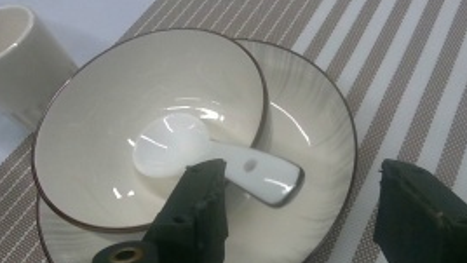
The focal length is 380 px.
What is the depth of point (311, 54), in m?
0.282
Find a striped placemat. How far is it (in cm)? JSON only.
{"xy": [408, 21], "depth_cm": 28.3}
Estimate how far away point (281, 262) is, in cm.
18.8
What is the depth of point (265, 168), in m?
0.136
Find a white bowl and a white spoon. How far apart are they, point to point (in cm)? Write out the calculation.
White bowl: at (176, 70), depth ~ 21.5 cm
White spoon: at (175, 145), depth ~ 21.3 cm
Offset in the image plane ~ 4.3 cm
Depth offset = 21.5 - 21.3 = 0.2 cm
Total distance = sqrt(offset in the image plane**2 + depth offset**2) = sqrt(4.3**2 + 0.2**2) = 4.3 cm
